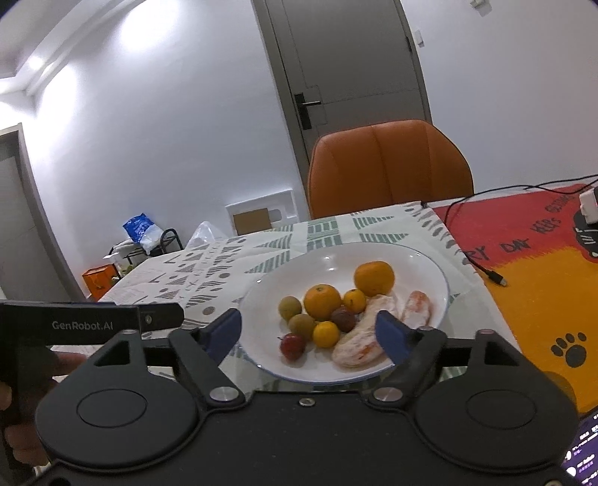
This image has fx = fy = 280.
* **the white plate at (422, 261)-the small red fruit at (292, 346) closer to camera:** The small red fruit
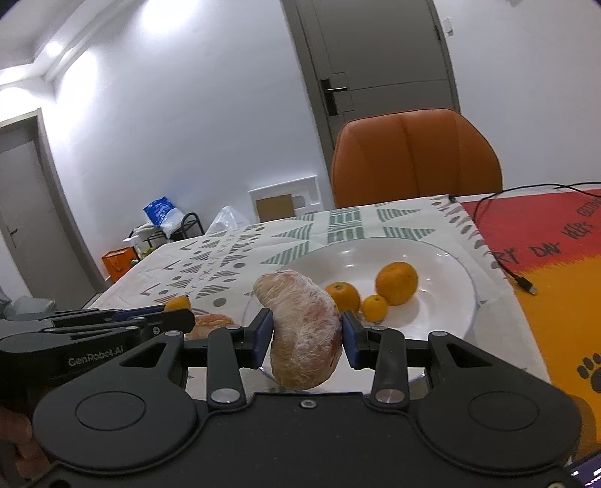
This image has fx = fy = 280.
* **the peeled pomelo wedge at (302, 327)-the point at (119, 108) closer to camera:** The peeled pomelo wedge at (302, 327)
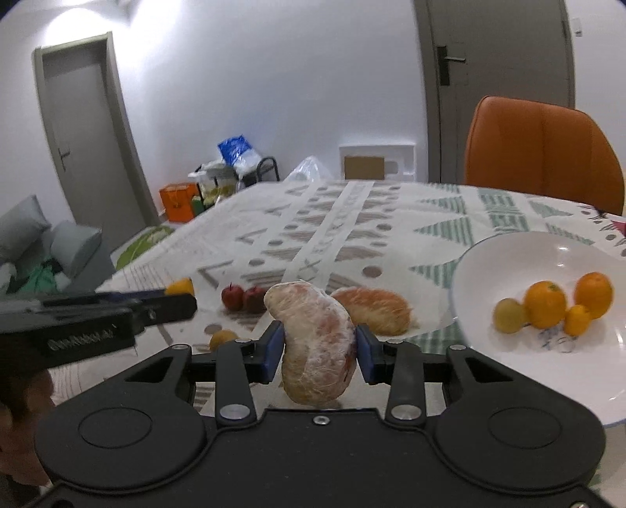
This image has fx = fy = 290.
* **the point at (533, 167)-the point at (302, 354) closer to camera:** The point at (302, 354)
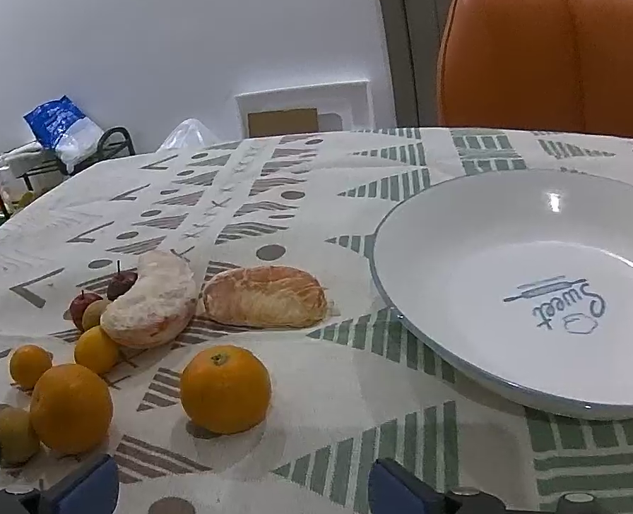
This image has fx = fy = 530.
* **the point at (47, 472)-the point at (471, 222) closer to camera:** The point at (47, 472)
